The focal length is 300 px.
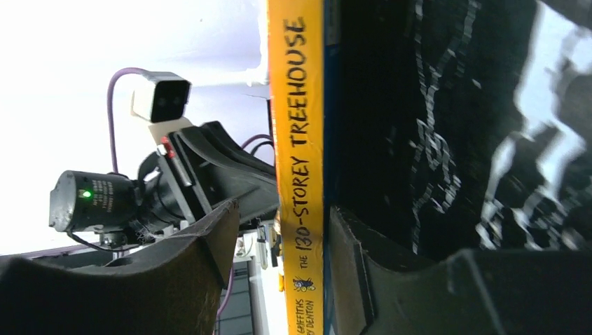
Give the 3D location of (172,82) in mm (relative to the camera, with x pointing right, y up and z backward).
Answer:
(-115, 79, -282)

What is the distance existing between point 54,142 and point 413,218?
727 millimetres

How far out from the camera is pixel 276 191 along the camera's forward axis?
0.262 metres

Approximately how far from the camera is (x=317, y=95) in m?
0.108

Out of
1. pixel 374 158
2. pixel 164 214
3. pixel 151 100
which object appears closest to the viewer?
pixel 374 158

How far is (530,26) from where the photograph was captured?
77 millimetres

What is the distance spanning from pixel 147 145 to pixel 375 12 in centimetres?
63.2

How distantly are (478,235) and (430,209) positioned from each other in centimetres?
2.8

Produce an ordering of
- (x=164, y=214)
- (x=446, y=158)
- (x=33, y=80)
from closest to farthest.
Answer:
(x=446, y=158)
(x=164, y=214)
(x=33, y=80)

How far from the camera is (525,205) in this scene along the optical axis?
0.084 meters

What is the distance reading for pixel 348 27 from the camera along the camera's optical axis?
0.196 m

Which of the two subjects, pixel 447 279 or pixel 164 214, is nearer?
pixel 447 279

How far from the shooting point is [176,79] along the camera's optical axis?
28.6 centimetres

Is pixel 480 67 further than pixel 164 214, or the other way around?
pixel 164 214

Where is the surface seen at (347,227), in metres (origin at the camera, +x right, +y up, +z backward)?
(0.017, -0.020, -0.103)

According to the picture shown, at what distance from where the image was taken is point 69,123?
0.608 meters

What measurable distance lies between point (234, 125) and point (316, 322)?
1.926 ft

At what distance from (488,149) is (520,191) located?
0.016 m

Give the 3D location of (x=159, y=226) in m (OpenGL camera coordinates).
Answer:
(-0.150, -0.065, -0.331)

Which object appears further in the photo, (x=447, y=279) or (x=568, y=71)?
(x=568, y=71)

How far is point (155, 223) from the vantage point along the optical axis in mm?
323

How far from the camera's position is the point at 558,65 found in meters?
0.071

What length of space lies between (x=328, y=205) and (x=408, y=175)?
0.141 ft
